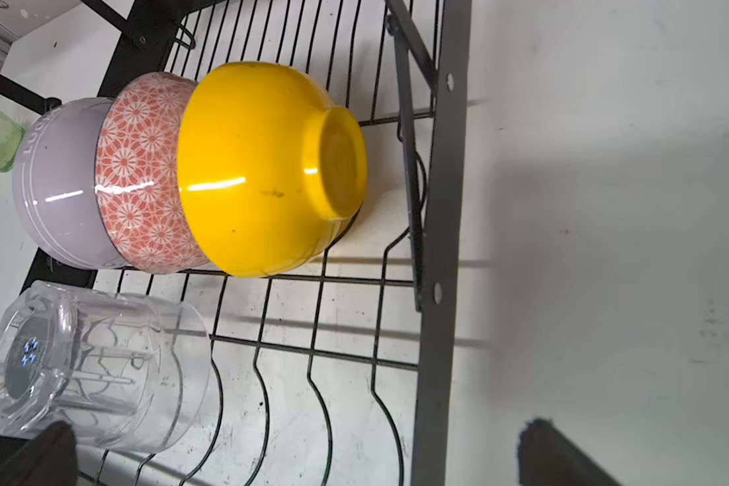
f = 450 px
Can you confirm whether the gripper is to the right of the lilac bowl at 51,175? yes
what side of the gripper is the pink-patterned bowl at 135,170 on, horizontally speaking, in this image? left
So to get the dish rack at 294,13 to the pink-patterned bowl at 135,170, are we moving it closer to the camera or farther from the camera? closer
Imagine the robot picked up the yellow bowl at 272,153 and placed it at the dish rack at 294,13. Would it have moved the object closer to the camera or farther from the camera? farther
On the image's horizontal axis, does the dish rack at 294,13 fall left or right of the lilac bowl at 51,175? right
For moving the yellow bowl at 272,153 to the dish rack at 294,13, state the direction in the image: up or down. up
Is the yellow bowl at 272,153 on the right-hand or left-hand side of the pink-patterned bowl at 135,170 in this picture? right
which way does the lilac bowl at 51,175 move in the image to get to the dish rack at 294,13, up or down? up
